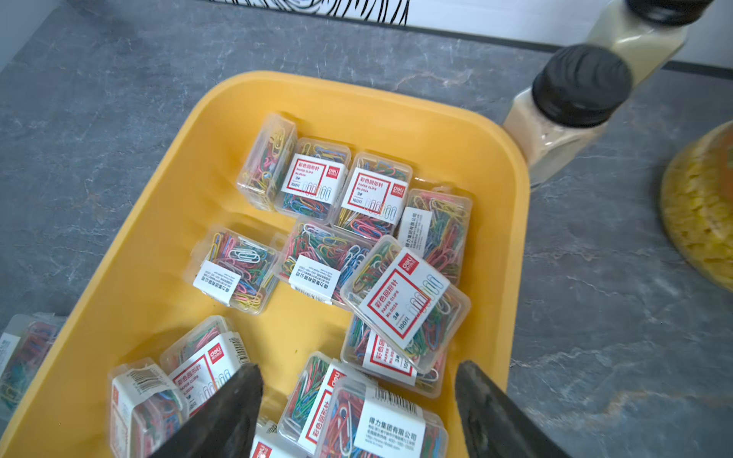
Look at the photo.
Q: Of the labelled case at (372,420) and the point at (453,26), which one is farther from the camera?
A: point at (453,26)
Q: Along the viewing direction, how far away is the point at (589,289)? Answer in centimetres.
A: 20.0
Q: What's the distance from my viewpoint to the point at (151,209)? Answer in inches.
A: 7.2
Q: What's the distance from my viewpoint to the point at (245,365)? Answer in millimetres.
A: 91
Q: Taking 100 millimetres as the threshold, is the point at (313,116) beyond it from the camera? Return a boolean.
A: true
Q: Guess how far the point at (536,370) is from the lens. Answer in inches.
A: 7.4
